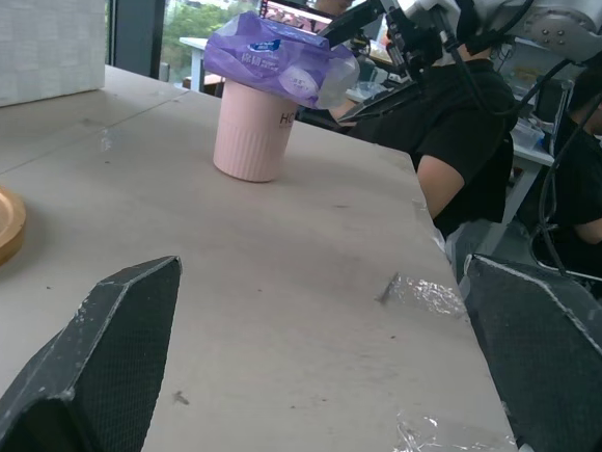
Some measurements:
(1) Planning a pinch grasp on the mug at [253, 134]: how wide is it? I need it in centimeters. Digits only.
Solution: 7.3
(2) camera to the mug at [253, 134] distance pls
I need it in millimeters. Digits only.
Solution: 405
